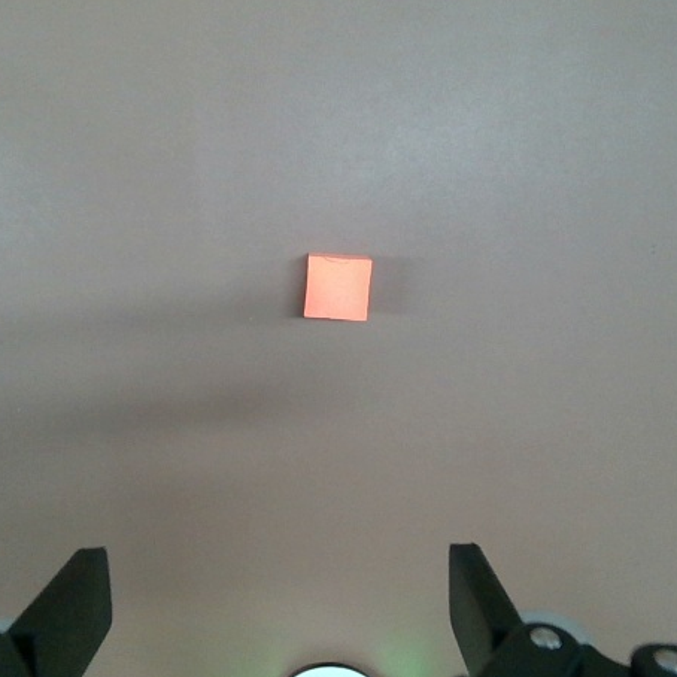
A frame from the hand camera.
Q: What do the fingertips have to move, sideways, up/down and forward/back, to reach the orange block at (339, 278) in centimetres? Answer in a sentence.
A: You'd move 3.5 cm right, 7.7 cm up and 42.1 cm forward.
